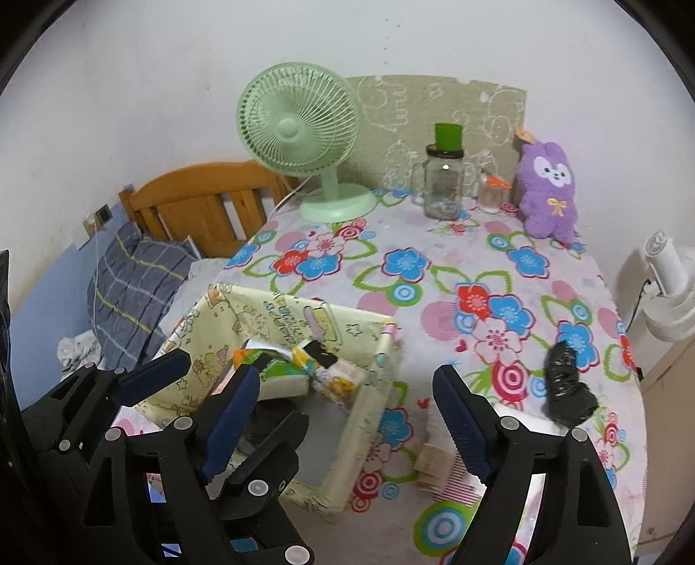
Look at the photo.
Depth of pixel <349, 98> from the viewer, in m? 0.321
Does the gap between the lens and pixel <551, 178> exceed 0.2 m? yes
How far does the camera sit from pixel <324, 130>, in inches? 13.8
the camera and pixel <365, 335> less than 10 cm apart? no
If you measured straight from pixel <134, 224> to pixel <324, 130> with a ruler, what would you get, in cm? 111.5
